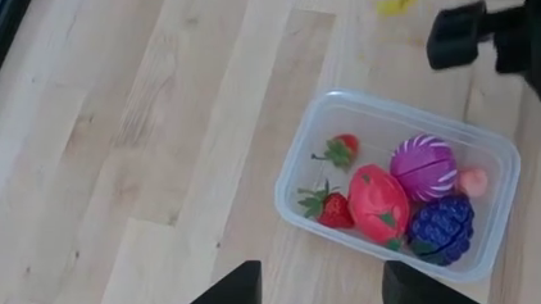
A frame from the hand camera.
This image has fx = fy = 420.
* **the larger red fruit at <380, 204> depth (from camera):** 0.319 meters
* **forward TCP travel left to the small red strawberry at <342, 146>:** 0.273 meters
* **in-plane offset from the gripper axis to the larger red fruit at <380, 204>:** right: 0.060 meters and down: 0.049 meters
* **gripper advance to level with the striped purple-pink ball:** 0.223 meters
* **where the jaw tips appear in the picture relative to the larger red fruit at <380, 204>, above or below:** below
